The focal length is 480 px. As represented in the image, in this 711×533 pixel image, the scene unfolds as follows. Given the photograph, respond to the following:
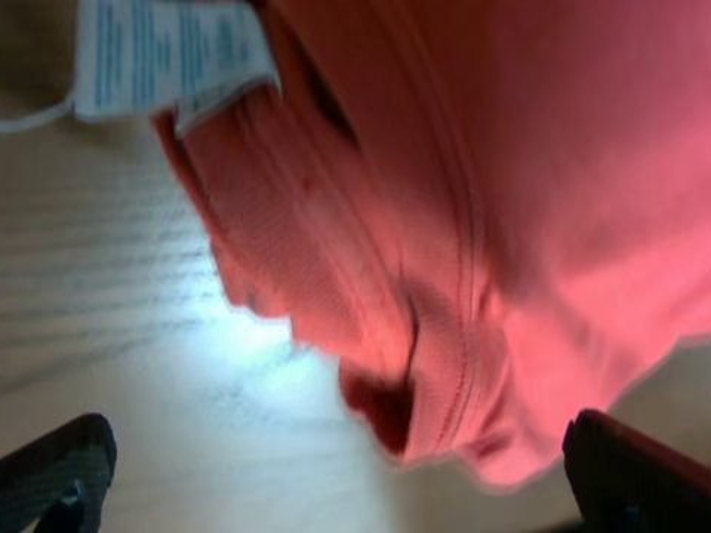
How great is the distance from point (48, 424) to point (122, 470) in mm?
36

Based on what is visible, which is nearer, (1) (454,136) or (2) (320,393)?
(1) (454,136)

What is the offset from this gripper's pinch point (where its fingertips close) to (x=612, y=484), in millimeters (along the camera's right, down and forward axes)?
(48, 3, -13)

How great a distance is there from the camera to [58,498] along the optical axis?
77 millimetres

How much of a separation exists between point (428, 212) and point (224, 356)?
0.364ft

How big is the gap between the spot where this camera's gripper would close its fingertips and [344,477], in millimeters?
150

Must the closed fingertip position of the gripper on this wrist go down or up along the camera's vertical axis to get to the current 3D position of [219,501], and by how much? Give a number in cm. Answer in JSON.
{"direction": "down", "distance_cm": 7.2}

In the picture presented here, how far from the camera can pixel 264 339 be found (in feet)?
0.60

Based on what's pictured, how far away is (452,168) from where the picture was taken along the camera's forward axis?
0.332ft

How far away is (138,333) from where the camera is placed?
16.6 cm

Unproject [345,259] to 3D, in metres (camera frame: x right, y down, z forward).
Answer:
(-0.002, -0.001, 0.104)

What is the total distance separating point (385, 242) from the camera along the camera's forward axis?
0.10 meters

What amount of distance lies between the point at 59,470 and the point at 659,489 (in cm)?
9.4

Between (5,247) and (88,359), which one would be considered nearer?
(5,247)

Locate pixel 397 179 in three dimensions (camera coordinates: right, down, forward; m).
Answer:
(0.009, -0.018, 0.100)

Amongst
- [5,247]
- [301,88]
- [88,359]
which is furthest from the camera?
[88,359]

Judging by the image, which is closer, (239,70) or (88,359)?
(239,70)

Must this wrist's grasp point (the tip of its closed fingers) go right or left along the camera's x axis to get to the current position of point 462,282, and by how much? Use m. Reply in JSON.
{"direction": "right", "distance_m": 0.028}

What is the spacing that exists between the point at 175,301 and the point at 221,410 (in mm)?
53

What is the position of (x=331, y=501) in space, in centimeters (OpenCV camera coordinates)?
(-1.2, 11.5, 23.4)

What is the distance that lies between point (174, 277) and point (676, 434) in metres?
0.31

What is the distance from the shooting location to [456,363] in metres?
0.11

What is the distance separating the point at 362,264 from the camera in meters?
0.10

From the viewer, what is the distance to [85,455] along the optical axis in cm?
8.5

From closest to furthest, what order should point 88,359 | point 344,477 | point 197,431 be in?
point 88,359 → point 197,431 → point 344,477

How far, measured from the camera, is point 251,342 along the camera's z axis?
0.18 meters

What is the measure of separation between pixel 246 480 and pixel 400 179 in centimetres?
16.9
